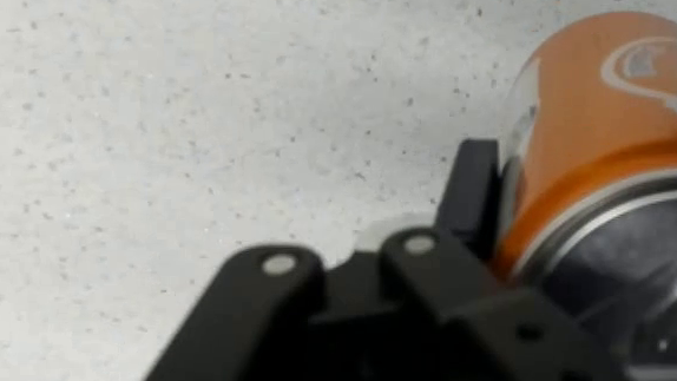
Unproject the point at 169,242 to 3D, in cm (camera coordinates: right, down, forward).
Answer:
(-6.4, 1.9, 35.4)

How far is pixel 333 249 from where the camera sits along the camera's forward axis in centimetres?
34.7

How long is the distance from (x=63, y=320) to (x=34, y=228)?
0.047m

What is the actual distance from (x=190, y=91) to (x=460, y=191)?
0.183m

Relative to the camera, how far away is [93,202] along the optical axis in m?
0.346

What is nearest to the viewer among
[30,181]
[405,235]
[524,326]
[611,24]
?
[524,326]

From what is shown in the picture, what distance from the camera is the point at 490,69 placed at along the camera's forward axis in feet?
0.958

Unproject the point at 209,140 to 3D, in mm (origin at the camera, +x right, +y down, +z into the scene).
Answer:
(-46, -19, 324)

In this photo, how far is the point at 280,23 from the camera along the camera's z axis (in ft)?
0.960

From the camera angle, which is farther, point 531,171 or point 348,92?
point 348,92

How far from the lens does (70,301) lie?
37.8 cm

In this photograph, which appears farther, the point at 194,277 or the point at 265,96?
the point at 194,277

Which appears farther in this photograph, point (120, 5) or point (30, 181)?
point (30, 181)

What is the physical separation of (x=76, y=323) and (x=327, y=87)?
0.156 meters

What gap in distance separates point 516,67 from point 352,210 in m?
0.086

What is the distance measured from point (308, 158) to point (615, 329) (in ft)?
0.670

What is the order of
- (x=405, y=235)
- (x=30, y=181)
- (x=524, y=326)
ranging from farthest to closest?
(x=30, y=181)
(x=405, y=235)
(x=524, y=326)

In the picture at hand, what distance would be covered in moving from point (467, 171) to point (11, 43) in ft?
0.687

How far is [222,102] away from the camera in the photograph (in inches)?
12.35

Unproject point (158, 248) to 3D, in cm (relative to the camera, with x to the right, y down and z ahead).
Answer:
(-6.8, 2.1, 35.6)

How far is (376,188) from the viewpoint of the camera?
32.7cm

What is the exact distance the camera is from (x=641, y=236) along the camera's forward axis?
0.122 m

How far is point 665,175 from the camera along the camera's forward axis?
0.391ft
